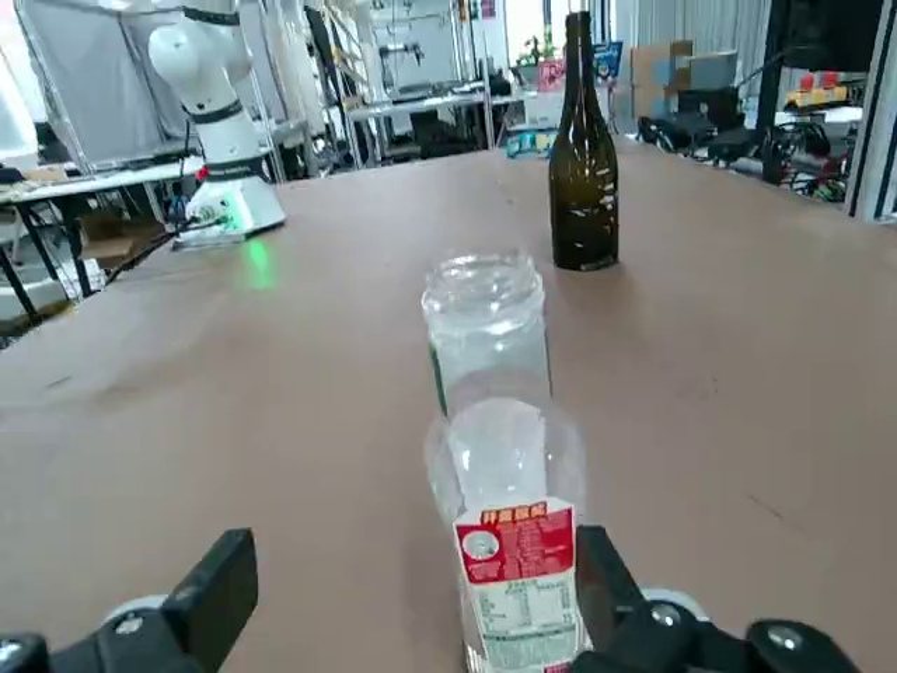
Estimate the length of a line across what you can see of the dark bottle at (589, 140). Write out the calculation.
Physical size ≈ 6.7 cm
Opposite edges: (555, 140), (611, 140)
Size in pixels = 611 − 555 = 56 px
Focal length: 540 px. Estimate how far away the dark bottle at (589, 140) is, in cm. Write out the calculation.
Depth = focal length × physical size ÷ size in pixels = 540 × 6.7 ÷ 56 = 64.6 cm
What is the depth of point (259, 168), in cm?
113.1
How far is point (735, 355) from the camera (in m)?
0.47
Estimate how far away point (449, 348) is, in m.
0.17
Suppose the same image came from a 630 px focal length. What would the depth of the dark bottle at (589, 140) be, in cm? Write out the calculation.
Depth = focal length × physical size ÷ size in pixels = 630 × 6.7 ÷ 56 = 75.4 cm
